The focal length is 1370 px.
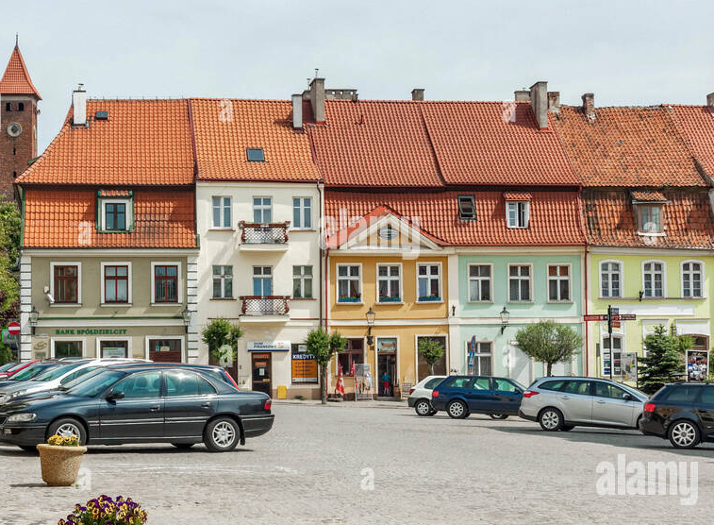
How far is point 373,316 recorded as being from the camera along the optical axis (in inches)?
2370

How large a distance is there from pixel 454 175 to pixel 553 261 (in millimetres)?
6015

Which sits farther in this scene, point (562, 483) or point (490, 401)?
point (490, 401)

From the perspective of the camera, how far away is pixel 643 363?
2076 inches

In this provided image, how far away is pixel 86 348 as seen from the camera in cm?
5891

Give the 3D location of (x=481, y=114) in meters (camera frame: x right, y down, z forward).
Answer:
(6.11, -7.25, 67.16)

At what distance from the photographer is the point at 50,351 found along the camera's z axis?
192 feet

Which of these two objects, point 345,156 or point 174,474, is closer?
point 174,474

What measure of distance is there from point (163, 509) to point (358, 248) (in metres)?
44.9

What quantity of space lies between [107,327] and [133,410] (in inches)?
1384

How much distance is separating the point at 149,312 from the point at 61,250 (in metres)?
4.57

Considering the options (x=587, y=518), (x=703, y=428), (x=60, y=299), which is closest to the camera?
(x=587, y=518)

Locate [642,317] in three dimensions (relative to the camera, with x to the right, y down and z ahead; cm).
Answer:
(1301, 251, 6208)

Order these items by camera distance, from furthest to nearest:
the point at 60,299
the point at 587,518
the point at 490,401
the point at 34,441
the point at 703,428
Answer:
the point at 60,299 > the point at 490,401 > the point at 703,428 > the point at 34,441 > the point at 587,518

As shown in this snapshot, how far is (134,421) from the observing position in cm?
2450

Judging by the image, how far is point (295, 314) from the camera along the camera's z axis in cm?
6057

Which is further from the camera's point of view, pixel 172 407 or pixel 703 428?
pixel 703 428

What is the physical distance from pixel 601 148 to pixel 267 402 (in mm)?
42599

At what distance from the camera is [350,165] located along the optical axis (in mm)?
63343

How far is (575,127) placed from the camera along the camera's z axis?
6687cm

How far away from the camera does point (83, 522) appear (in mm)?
8778

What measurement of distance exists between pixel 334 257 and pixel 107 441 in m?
37.1

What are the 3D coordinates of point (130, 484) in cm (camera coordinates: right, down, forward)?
(-314, 308, 1895)
